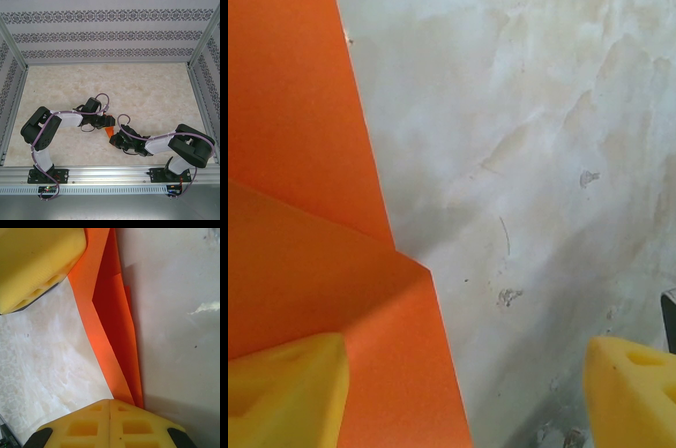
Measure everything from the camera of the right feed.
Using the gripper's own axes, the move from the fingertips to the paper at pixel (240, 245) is 37 millimetres left, 32 millimetres up and 7 millimetres back.
